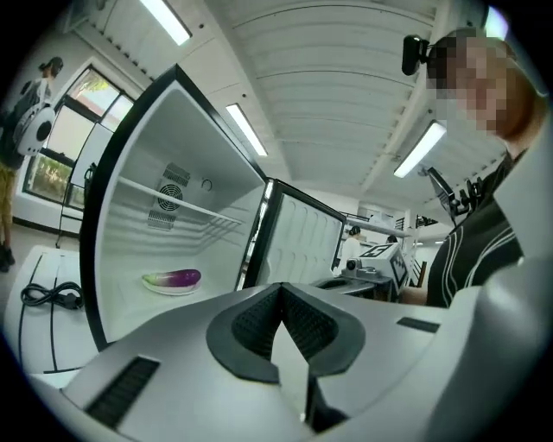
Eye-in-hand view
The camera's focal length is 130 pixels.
Operator: So which is further, the eggplant at pixel (179, 279) or point (323, 172)?
Robot: point (323, 172)
Operator: Distance from the eggplant at pixel (179, 279) to point (370, 161)? Give it in metres.
Robot: 3.16
Operator: Give the depth of point (381, 211) relative to the camera. Give it in metres.
Robot: 3.41
Operator: How distant is point (274, 164) from point (377, 116)? Give it in metres.
Robot: 2.53
Operator: dist point (193, 183) to point (381, 211)? Give it in metres.
Robot: 4.60
Operator: How far off is point (269, 245) from point (323, 172)? Give it in metres.
Robot: 3.28
Operator: What is the depth value of point (377, 116)? Give it in metres.
Robot: 1.29
